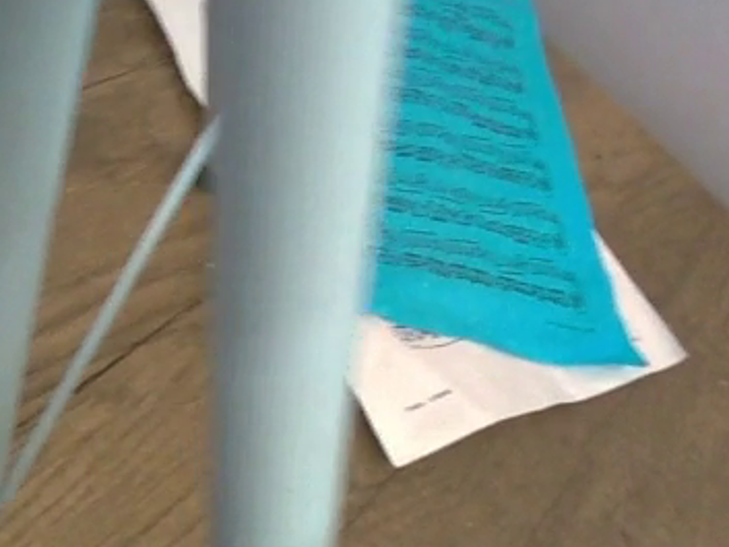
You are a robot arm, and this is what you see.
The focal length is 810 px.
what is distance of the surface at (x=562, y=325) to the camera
Estimated at 407 millimeters.

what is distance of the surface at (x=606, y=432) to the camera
Estimated at 380 millimeters.

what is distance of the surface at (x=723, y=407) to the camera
Estimated at 428 millimeters.

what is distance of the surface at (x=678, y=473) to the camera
Estimated at 385 millimeters.

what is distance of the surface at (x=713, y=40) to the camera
Estimated at 561 millimeters.

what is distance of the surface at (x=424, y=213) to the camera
Estimated at 413 millimeters.

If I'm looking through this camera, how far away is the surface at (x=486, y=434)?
It's roughly 349 millimeters from the lens.

